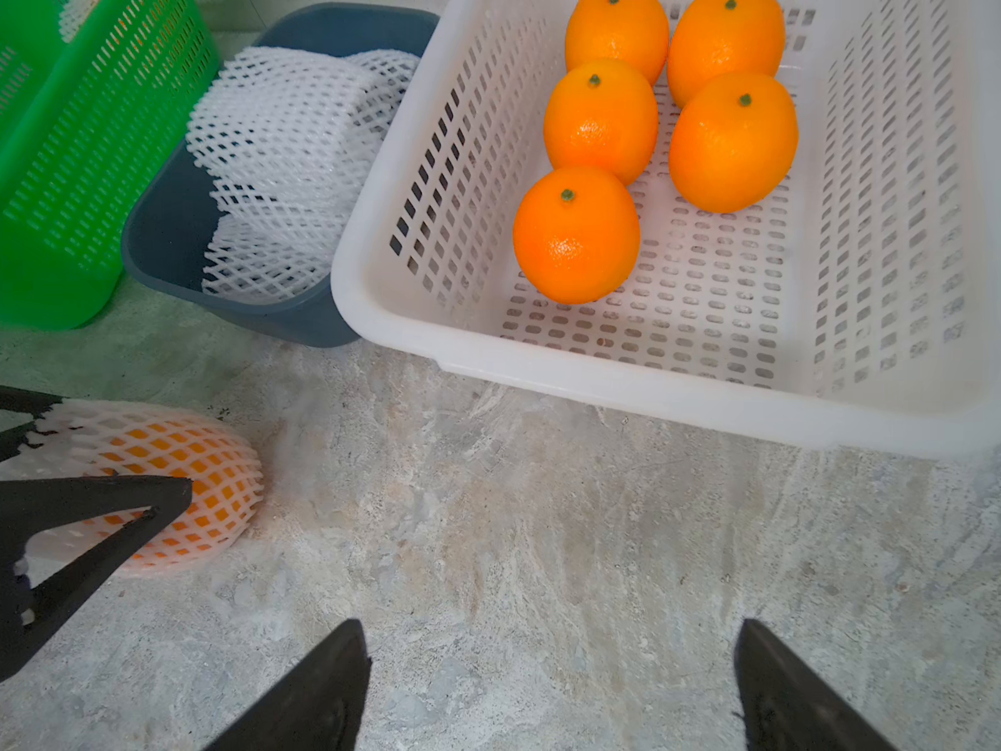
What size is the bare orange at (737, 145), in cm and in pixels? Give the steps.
Physical size: about 7.1 cm
Edges: (689, 103), (779, 182)
Size in pixels = sqrt((779 - 689)^2 + (182 - 103)^2) = 120 px
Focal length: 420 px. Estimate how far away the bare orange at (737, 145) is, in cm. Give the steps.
Distance = focal length * physical size / size in pixels = 420 * 7.1 / 120 = 24.9 cm
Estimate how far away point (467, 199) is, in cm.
25.5
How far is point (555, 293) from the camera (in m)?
0.25
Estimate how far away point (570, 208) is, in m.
0.23
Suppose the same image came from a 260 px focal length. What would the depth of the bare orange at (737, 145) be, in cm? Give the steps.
Distance = focal length * physical size / size in pixels = 260 * 7.1 / 120 = 15.4 cm
